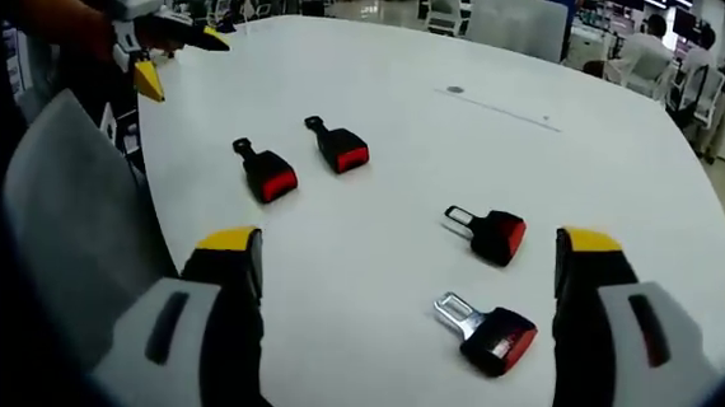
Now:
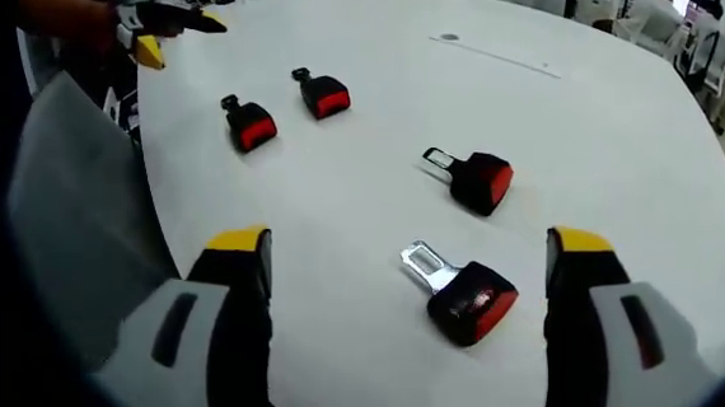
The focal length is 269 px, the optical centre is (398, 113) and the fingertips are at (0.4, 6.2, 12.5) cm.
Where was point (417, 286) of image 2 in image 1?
[451, 332]
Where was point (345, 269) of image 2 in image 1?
[381, 320]
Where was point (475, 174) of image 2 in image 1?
[493, 230]
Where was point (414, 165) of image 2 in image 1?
[436, 222]
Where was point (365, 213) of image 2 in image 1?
[395, 268]
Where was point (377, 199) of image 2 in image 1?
[404, 255]
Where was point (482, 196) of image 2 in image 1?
[501, 249]
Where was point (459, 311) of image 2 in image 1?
[490, 349]
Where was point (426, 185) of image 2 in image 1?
[448, 241]
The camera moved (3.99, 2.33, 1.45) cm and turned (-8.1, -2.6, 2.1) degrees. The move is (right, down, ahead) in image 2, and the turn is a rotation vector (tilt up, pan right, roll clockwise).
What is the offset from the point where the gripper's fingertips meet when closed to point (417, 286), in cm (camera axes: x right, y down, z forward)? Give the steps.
In image 1: (451, 332)
Lens distortion: too large to triangulate
Estimated depth ≈ 16.4 cm
Right of the camera ≈ 1.4 cm
Down from the camera ≈ 12.5 cm
Offset = (right, down, depth) − fingertips = (1.4, 12.5, 16.4) − (0.4, 6.2, 12.5) = (1.0, 6.3, 3.9) cm
Between the fingers? no
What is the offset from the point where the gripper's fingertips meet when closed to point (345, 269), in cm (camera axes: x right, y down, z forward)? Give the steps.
In image 1: (381, 320)
Lens distortion: too large to triangulate
Estimated depth ≈ 17.5 cm
Right of the camera ≈ -4.0 cm
Down from the camera ≈ 11.7 cm
Offset = (right, down, depth) − fingertips = (-4.0, 11.7, 17.5) − (0.4, 6.2, 12.5) = (-4.4, 5.5, 5.0) cm
Between the fingers? no
